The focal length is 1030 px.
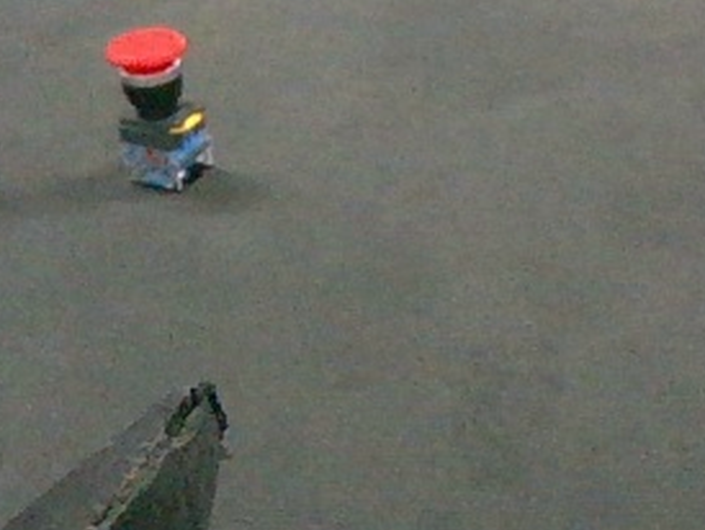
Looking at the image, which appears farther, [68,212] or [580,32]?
[580,32]

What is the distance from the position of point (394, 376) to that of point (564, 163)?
0.195 metres

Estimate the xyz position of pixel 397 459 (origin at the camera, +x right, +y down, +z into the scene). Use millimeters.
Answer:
(18, 72, 394)

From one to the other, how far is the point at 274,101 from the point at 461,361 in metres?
0.271

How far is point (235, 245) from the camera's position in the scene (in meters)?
0.519

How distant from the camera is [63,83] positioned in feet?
2.250

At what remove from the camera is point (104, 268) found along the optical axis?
51.1 cm

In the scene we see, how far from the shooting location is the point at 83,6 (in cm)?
80.5

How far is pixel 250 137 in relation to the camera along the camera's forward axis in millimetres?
608

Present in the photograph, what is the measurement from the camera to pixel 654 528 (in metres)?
0.355

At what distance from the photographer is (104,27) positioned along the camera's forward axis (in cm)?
76.6

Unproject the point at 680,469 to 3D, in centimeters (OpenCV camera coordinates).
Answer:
(12.1, 7.6, 37.5)

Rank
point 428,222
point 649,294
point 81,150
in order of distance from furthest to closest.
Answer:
point 81,150
point 428,222
point 649,294

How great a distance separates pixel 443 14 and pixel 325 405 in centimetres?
41.8

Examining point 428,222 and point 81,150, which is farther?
point 81,150

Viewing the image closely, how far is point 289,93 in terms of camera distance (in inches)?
25.87

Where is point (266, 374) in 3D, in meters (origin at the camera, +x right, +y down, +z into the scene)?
(-0.034, 0.044, 0.440)

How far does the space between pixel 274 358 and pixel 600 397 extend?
13.7 centimetres

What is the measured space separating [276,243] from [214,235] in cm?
3.2

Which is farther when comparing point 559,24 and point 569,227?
point 559,24

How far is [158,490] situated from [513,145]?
1.682 ft

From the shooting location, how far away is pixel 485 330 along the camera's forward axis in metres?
0.449

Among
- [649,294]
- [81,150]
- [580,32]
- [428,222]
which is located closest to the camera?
[649,294]
